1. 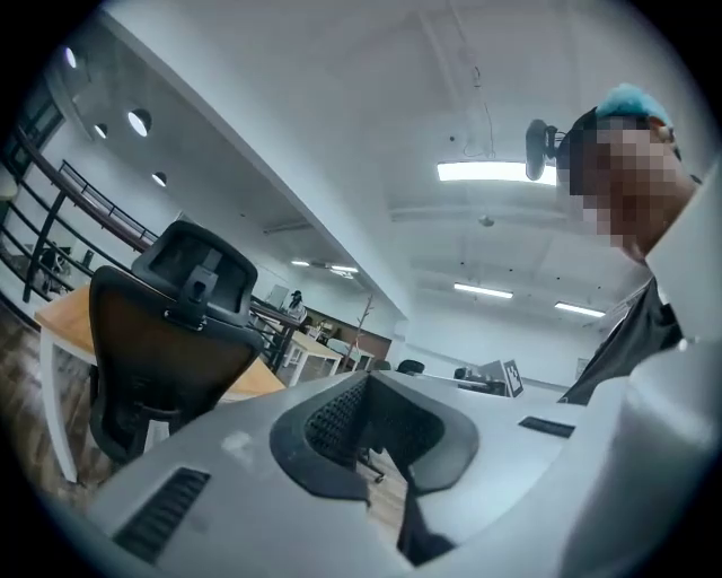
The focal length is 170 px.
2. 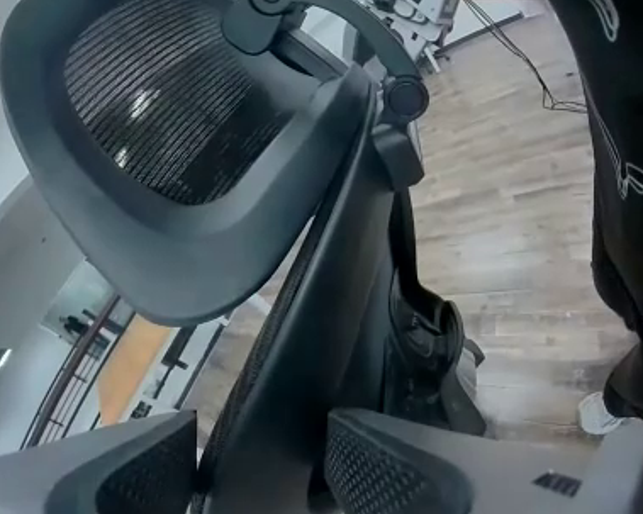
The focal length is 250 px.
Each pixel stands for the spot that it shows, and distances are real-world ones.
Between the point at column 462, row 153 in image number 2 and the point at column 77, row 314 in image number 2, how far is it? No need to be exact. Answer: approx 28ft
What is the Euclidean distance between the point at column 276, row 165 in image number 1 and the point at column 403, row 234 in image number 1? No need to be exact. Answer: Roughly 9ft in a straight line.
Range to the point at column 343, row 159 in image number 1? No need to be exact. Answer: It's roughly 7ft from the lens.
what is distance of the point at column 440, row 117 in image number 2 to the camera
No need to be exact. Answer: Somewhere near 8ft.
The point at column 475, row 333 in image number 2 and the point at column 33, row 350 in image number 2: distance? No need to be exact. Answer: Straight line: 28ft.
